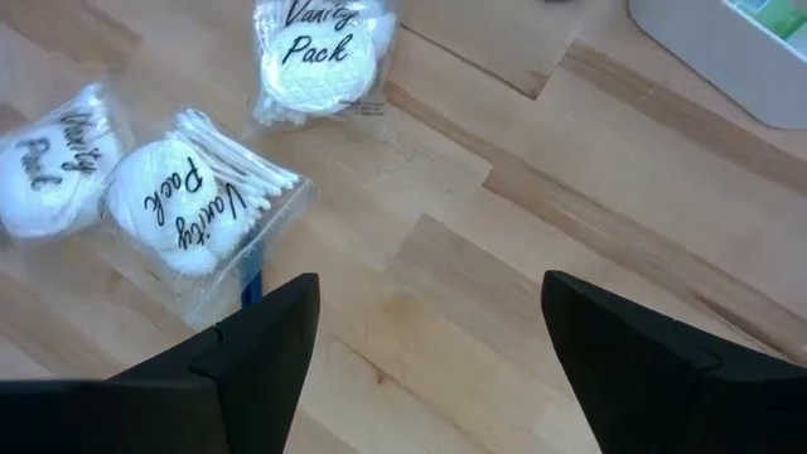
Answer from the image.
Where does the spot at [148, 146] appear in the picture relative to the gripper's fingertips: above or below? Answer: above
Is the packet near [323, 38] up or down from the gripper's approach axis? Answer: up
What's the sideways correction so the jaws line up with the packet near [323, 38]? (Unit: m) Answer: 0.053 m left
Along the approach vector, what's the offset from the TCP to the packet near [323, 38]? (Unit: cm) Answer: 14.9 cm
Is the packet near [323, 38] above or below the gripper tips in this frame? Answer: above
